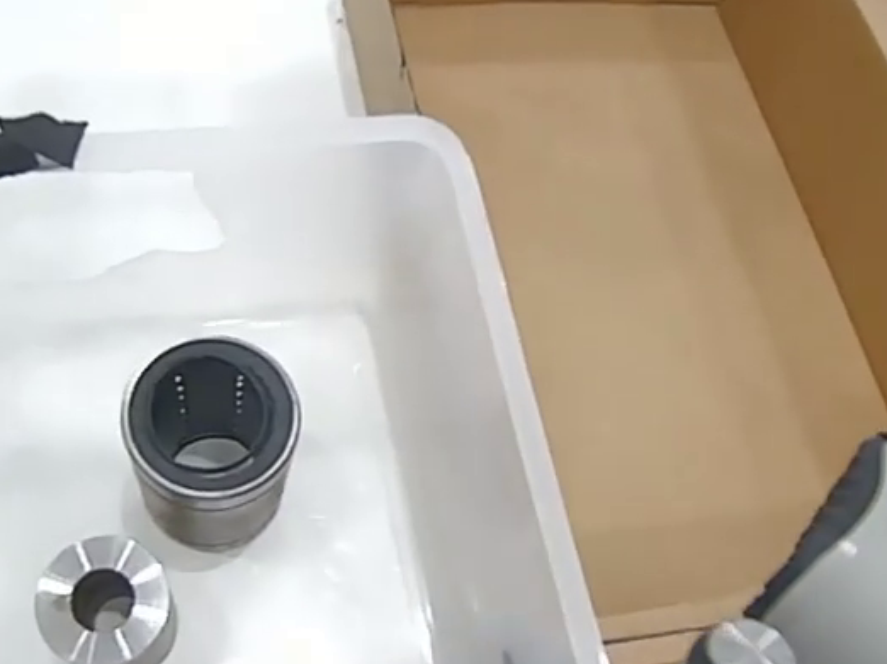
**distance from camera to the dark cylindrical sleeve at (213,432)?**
~26.4cm

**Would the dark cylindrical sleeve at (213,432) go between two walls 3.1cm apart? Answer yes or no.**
No

